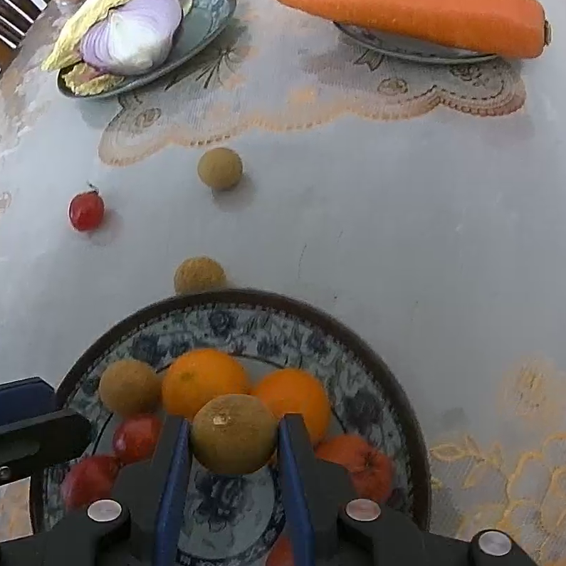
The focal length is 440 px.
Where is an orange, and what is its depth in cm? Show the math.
Location: (201, 375)
Opposite edges: (162, 398), (239, 362)
Apparent span = √((239 − 162)² + (398 − 362)²) = 85 px
Real span ≈ 3.3 cm
Distance = focal length × real span ÷ apparent span = 440 × 3.3 ÷ 85 = 17.1 cm
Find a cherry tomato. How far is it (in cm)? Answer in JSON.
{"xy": [134, 439], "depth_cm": 17.3}
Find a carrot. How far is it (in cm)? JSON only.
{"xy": [483, 18], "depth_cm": 17.3}
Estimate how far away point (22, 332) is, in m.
0.25
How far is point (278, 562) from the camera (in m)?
0.13
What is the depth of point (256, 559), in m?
0.16
